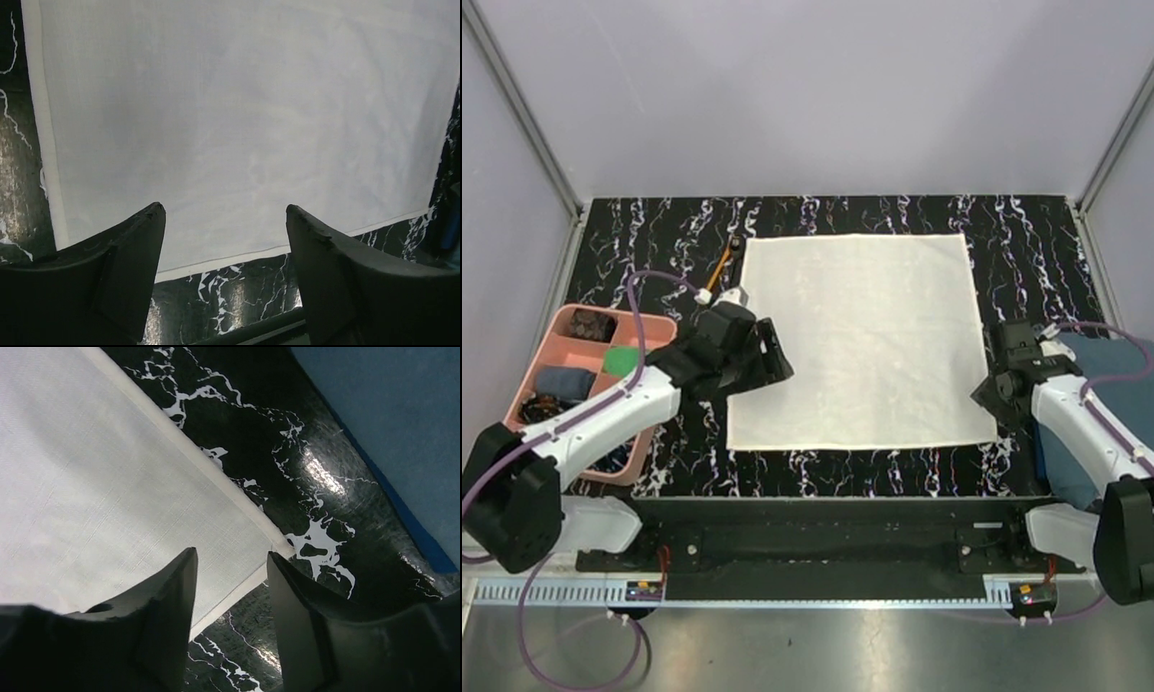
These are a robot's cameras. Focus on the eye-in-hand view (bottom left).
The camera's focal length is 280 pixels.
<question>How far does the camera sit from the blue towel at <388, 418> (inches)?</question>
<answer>4.6 inches</answer>
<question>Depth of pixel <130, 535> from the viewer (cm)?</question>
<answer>19.7 centimeters</answer>
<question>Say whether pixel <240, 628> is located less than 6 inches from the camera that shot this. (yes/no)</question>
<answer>no</answer>
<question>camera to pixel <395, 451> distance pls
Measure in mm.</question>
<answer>121 millimeters</answer>
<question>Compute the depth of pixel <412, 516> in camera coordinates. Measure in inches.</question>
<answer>6.0 inches</answer>
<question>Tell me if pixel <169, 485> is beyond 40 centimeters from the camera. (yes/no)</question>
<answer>no</answer>
